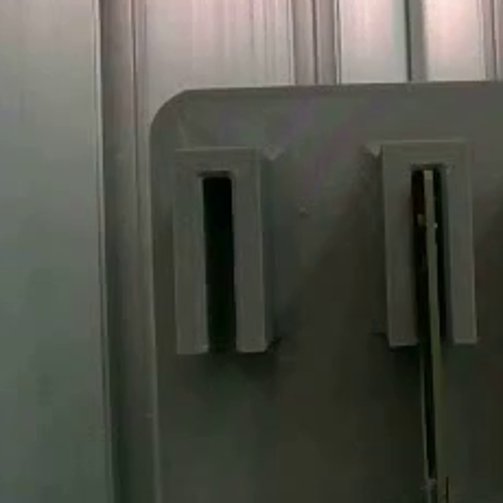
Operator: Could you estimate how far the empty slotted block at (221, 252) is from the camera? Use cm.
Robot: 15.2
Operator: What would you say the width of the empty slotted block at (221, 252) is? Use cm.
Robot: 1.6
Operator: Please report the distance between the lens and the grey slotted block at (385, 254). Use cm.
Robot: 15.6
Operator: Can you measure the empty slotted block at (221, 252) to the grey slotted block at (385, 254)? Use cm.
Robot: 2.9
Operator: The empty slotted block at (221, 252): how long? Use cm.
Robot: 3.4
